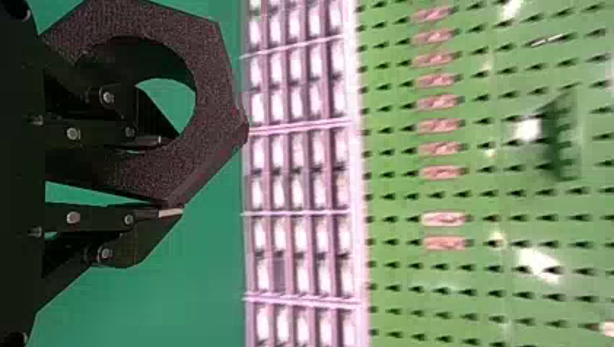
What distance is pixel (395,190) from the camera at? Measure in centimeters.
69.6 cm.
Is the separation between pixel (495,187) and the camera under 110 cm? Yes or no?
Yes.
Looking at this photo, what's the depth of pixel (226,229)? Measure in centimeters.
60.4 cm.
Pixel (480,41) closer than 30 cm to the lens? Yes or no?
No.
